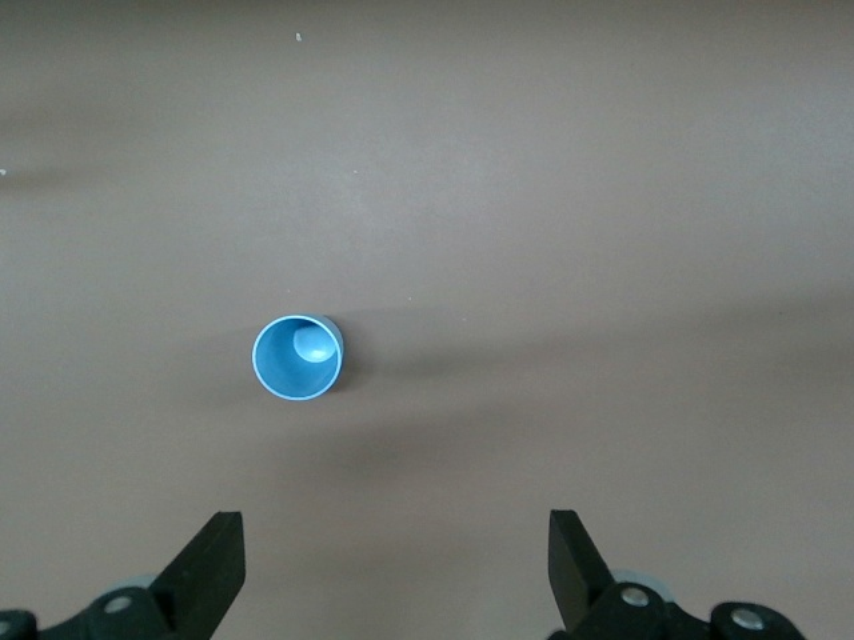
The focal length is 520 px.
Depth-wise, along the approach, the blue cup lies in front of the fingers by 394 mm.
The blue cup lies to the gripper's left.
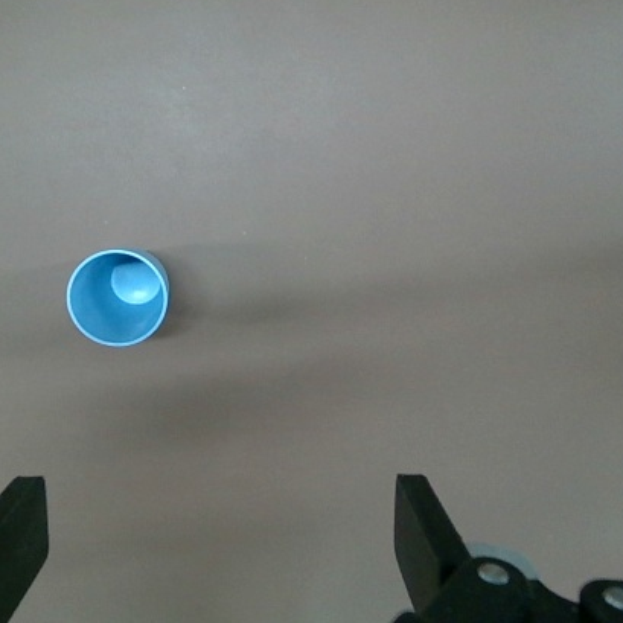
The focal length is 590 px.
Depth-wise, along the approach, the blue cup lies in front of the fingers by 396 mm.
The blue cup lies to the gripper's left.
